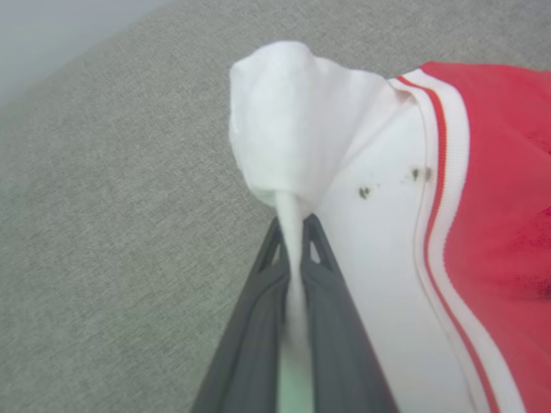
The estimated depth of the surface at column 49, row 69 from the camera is 0.378 m.
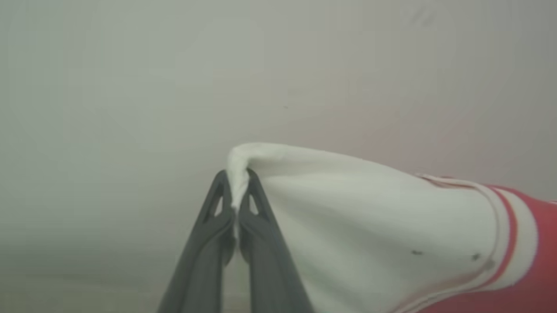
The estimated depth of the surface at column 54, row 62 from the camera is 0.270 m.
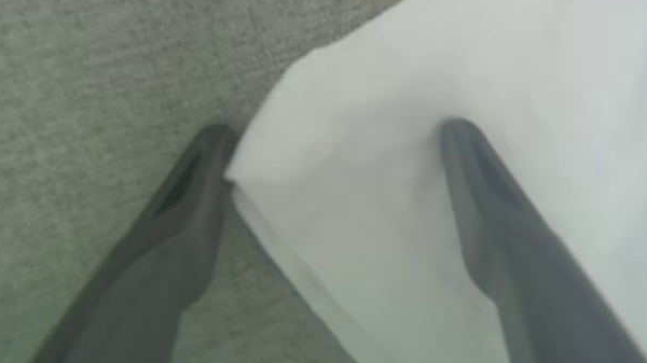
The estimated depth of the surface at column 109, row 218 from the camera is 0.099 m.
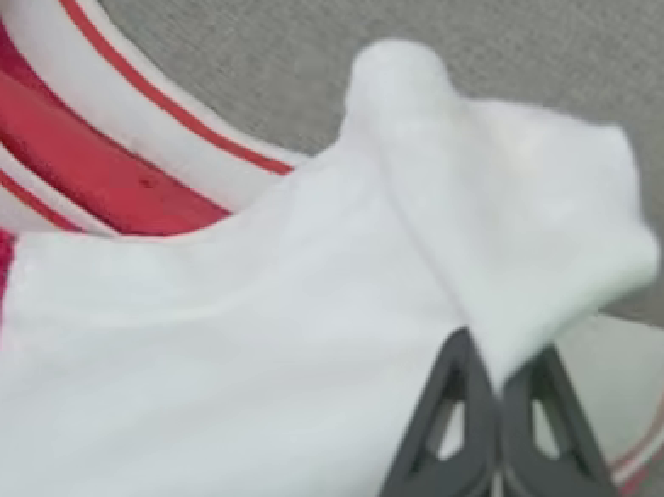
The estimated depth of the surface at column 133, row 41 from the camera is 0.219 m.
